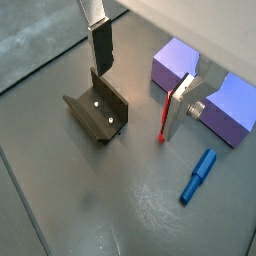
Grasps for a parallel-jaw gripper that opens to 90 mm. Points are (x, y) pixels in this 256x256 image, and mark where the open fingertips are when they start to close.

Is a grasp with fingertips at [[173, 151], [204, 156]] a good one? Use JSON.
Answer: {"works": false, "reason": "finger_hits_object"}

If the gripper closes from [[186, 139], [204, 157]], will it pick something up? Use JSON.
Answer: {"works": false, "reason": "finger_hits_object"}

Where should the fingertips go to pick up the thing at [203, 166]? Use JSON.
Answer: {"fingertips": [[187, 167], [207, 188]]}

